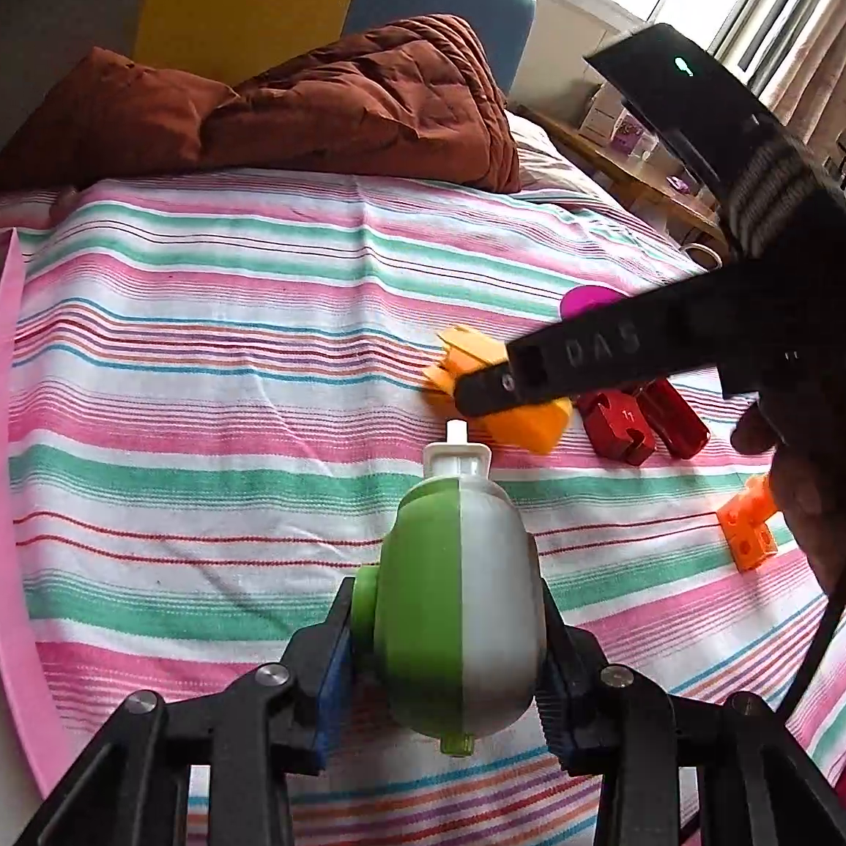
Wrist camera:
<question>If the green-and-white egg-shaped toy seen at (457, 604) were shoved straight toward the orange block seen at (748, 527), which way would it slide in the camera's view, right or left?</question>
<answer>right</answer>
<question>Does moving the orange block seen at (748, 527) to the image centre require decreasing its x-coordinate?</question>
<answer>yes</answer>
<question>Listing the red block seen at (639, 420) and the green-and-white egg-shaped toy seen at (457, 604) by position from left to right, someone accidentally reversed the order. Which ended up last, the red block seen at (639, 420) or the green-and-white egg-shaped toy seen at (457, 604)?</question>
<answer>the green-and-white egg-shaped toy</answer>
<question>Which is nearer to bumping into the bottom border of the picture: the green-and-white egg-shaped toy seen at (457, 604) or the red block seen at (639, 420)?</question>
<answer>the green-and-white egg-shaped toy</answer>
<question>Would the red block seen at (639, 420) have to move rightward in the picture to reach its centre?</question>
<answer>no</answer>
